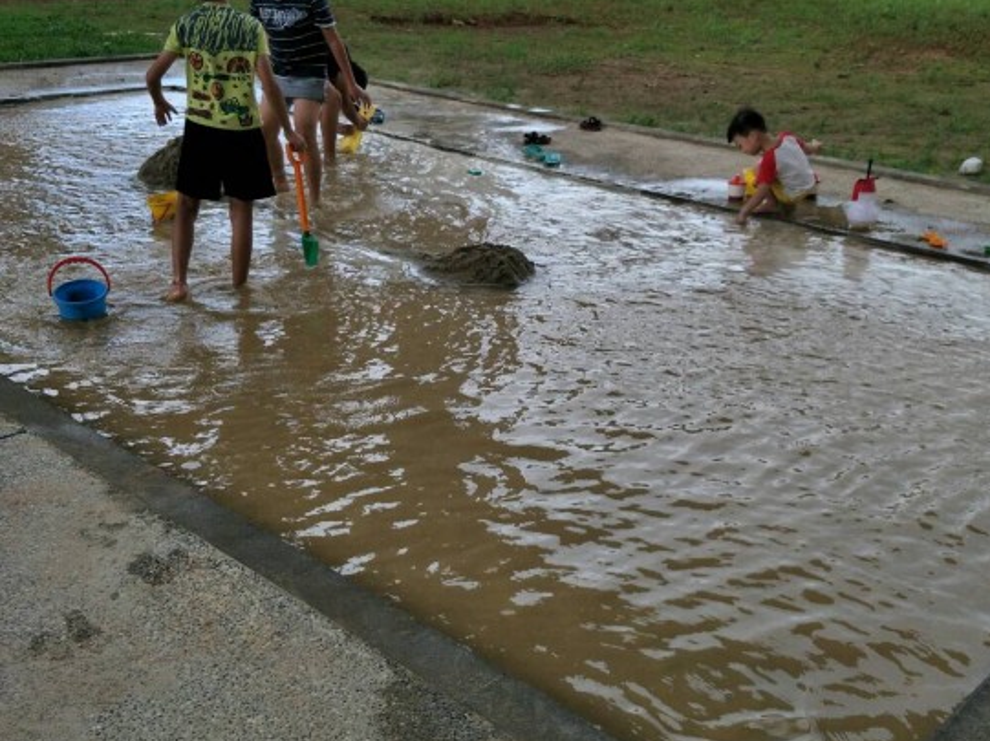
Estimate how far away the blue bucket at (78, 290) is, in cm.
491.4
